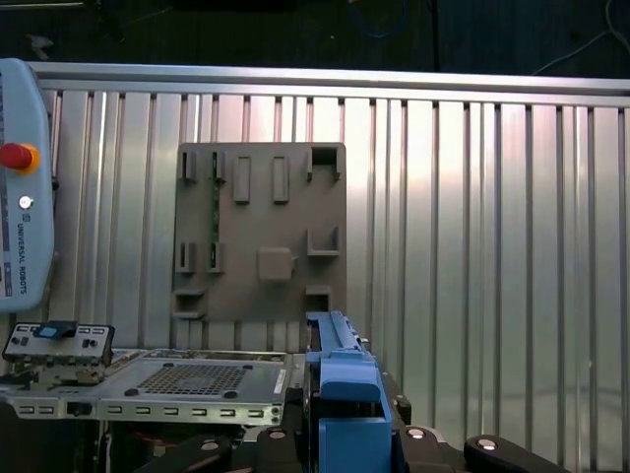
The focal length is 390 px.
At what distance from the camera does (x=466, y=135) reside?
1.612 feet

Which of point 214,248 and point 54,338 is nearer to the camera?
point 54,338

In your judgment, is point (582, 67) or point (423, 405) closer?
point (423, 405)

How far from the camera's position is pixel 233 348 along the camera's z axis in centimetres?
47.0

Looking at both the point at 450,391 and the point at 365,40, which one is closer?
the point at 450,391

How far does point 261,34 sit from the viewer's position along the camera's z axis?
133.9cm

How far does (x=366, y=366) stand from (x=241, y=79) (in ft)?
1.492

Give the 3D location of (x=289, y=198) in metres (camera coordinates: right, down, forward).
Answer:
(-0.031, -0.052, 0.471)

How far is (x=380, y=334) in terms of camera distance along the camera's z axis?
0.474m

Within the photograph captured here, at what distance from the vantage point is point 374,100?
49.3 centimetres

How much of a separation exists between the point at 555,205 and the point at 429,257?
17.4 centimetres

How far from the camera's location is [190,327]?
0.471 meters

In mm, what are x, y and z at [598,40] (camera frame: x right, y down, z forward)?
(995, -703, 1352)

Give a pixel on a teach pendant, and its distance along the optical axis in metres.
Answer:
(20, 177), 0.438 metres

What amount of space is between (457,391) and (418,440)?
1.355 feet

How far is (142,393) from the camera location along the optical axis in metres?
0.314

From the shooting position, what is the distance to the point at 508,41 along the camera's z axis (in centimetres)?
134.9

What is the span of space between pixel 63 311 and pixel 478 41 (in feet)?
4.814
